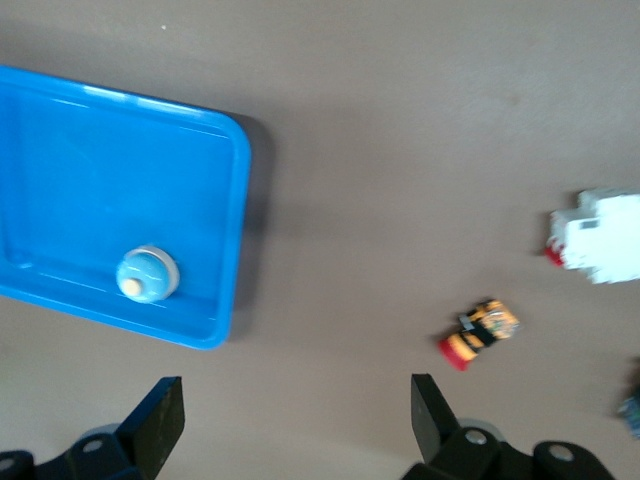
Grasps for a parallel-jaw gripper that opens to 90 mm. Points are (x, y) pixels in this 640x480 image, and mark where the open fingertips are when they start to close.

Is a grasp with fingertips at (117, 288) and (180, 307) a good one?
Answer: No

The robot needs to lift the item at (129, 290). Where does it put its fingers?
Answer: [[126, 242], [174, 302]]

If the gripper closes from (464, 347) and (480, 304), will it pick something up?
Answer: No

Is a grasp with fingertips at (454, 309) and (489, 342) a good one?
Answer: Yes

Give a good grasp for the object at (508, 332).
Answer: [[434, 344], [514, 308]]

